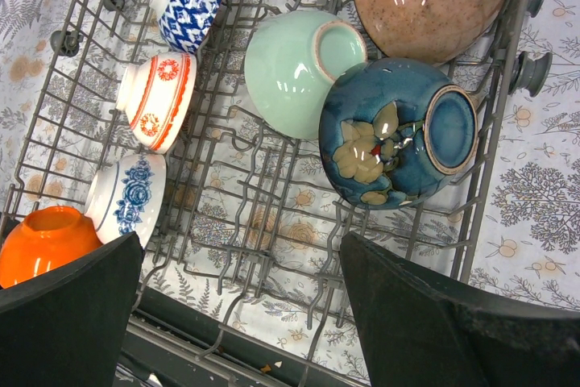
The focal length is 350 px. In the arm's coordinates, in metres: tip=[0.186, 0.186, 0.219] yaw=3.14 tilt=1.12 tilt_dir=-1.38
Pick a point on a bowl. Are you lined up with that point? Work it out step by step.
Bowl: at (398, 139)
Where the gripper would land, going straight down: (324, 256)
Offset right in the picture: about 0.071 m
Offset up in the picture: about 0.072 m
Picture right, in the arm's axes = (cos(yaw), sin(yaw)) = (cos(3.14), sin(3.14)) = (-1.000, 0.002)
Picture up, in the arm's axes = (-sin(yaw), cos(yaw)) = (-0.002, -1.000)
Move = offset right * picture right + offset up * picture up = 0.071 * (-1.000, 0.002) + 0.072 * (-0.002, -1.000) = (-0.071, -0.072) m
New position = tip + move = (0.186, 0.186) + (-0.071, -0.072) = (0.115, 0.114) m
Length of the move = sqrt((-0.071)^2 + (-0.072)^2) = 0.101 m
Lined up (within 0.02 m)? 0.101 >= 0.02, so no
